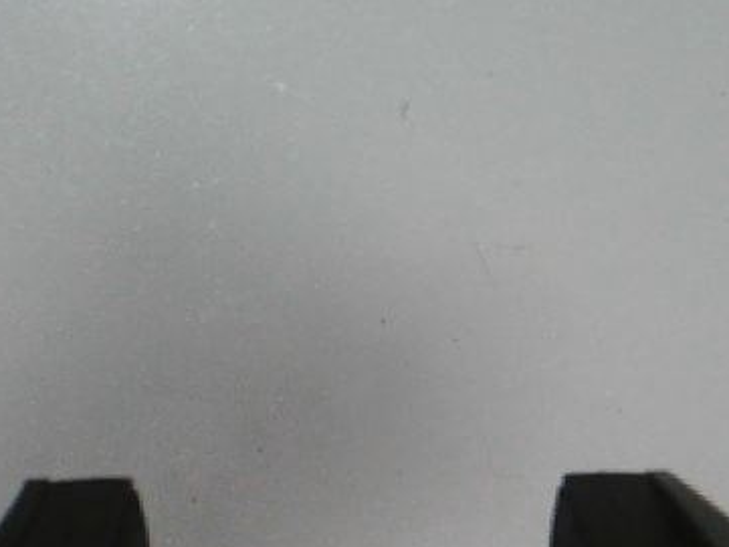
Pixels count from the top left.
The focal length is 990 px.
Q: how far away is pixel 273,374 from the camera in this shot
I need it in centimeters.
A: 32 cm or so.
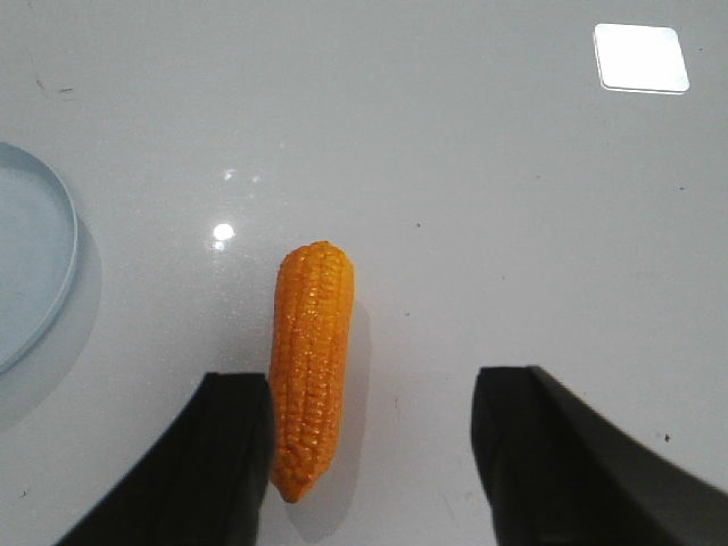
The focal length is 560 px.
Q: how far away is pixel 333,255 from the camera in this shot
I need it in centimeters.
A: 31 cm or so.
